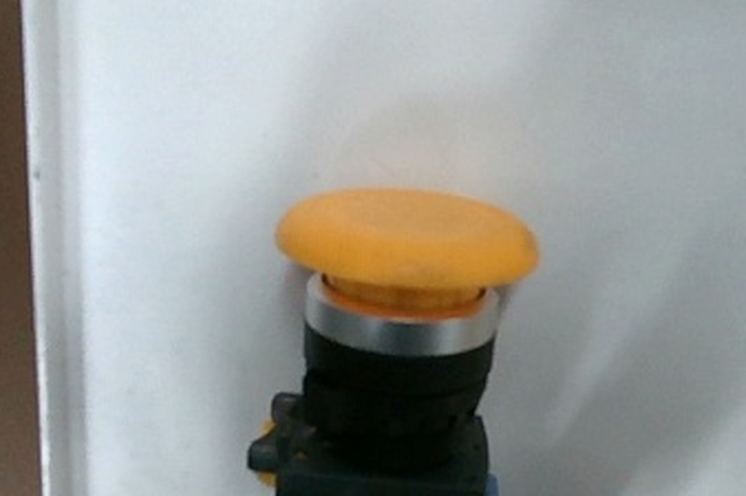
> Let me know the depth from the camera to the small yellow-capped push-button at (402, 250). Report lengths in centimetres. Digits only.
12.4
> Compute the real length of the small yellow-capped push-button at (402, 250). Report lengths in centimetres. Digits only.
4.0
